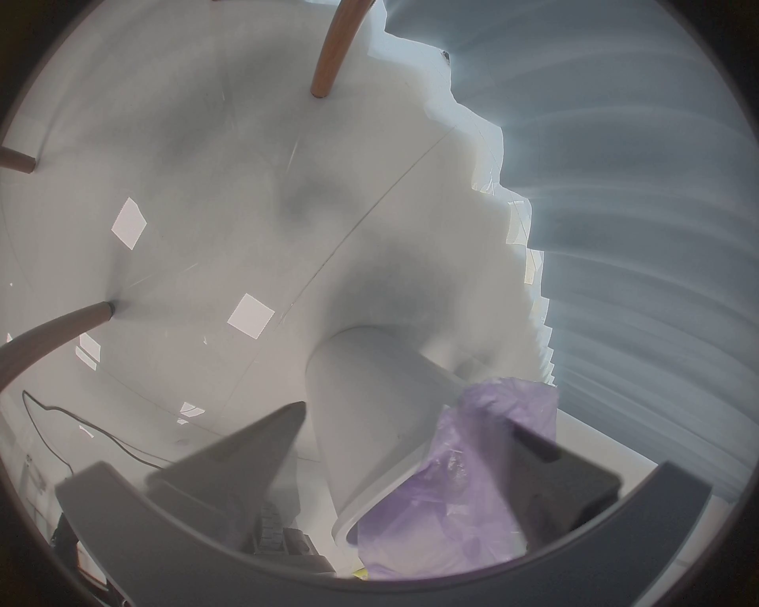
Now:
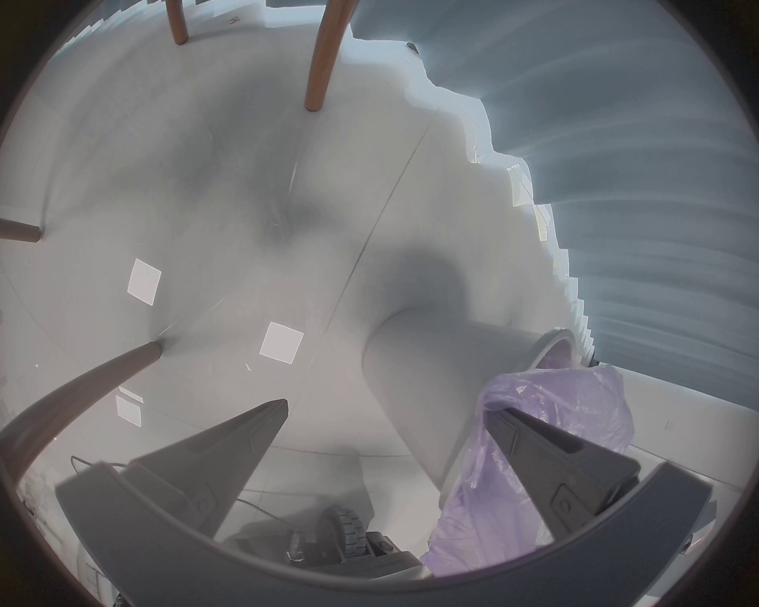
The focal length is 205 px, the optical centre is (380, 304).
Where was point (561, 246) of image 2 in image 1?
[543, 294]
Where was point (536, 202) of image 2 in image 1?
[530, 245]
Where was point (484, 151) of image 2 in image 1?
[489, 180]
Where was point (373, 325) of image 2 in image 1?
[327, 332]
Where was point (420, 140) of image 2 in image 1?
[425, 153]
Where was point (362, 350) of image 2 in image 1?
[310, 354]
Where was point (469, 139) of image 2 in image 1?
[478, 165]
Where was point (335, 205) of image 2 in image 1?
[315, 200]
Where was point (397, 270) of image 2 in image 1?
[364, 282]
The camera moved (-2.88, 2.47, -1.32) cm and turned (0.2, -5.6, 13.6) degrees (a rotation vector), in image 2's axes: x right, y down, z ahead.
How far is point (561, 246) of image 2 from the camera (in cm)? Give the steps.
Match in image 1: (543, 294)
Lens distortion: too large to triangulate
Depth ≈ 54.3 cm
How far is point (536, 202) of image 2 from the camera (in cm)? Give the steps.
Match in image 1: (530, 245)
Lens distortion: too large to triangulate
Depth ≈ 44.9 cm
